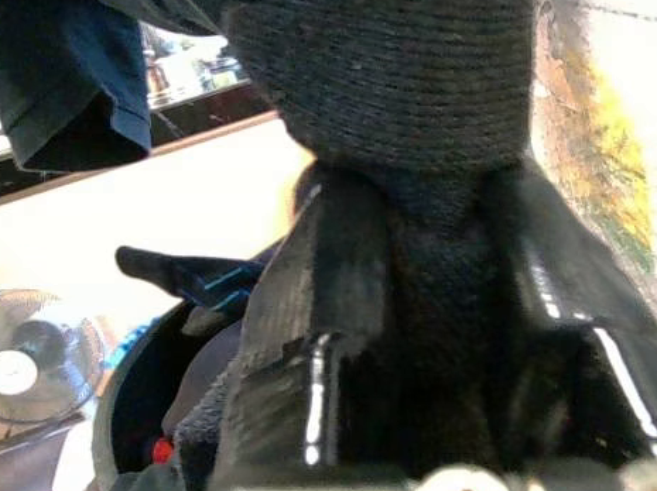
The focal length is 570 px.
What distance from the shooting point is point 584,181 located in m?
0.21

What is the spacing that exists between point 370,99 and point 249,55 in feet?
0.06

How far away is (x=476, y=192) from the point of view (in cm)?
7.0

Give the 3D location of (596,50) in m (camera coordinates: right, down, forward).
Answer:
(0.084, -0.061, 0.169)

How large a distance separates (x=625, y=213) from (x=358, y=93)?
0.497ft

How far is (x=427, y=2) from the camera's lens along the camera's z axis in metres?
0.06

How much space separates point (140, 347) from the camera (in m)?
0.41

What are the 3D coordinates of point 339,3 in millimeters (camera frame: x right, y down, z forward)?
(1, -28, 65)

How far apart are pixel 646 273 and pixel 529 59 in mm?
142

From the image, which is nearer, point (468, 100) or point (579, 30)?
point (468, 100)

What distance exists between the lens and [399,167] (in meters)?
0.07

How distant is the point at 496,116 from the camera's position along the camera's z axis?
0.219ft

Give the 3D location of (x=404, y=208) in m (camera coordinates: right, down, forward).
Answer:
(0.010, -0.005, 0.070)

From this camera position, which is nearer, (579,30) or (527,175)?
(527,175)

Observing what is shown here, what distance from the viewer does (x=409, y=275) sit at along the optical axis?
0.234 ft

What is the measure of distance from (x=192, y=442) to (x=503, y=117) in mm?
57

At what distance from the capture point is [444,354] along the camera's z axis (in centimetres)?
7.5

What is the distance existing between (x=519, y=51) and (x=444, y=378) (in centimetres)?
4.3

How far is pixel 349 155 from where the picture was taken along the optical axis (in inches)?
2.76

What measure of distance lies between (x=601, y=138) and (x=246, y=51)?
5.94 inches
